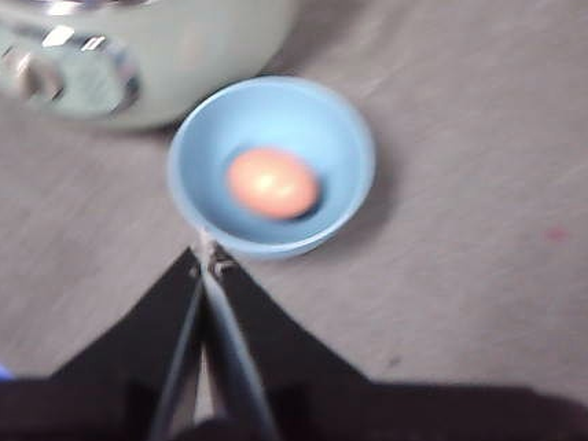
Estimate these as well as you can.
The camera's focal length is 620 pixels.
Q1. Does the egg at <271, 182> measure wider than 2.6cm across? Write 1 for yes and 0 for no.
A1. 1

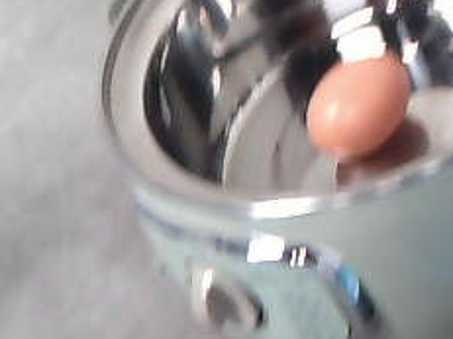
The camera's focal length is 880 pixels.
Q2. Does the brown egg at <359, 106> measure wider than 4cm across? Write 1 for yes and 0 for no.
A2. 1

